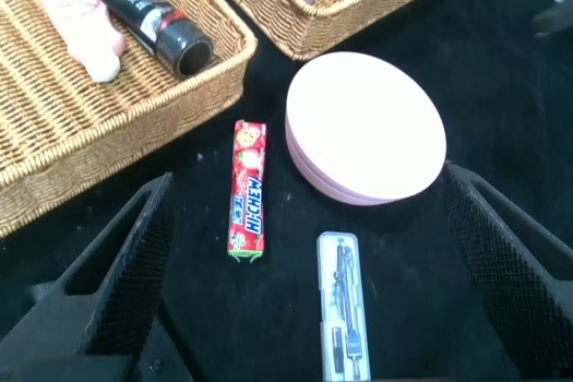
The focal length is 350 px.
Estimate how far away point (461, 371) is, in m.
0.301
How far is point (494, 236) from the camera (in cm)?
8.7
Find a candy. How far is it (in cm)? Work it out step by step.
Location: (246, 188)
Edges: (232, 190), (262, 190)
Apparent size = 262 − 232 = 30 px
Real size ≈ 2.5 cm
Depth = focal length × real size ÷ apparent size = 350 × 2.5 ÷ 30 = 29.2 cm
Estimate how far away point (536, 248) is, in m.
0.082
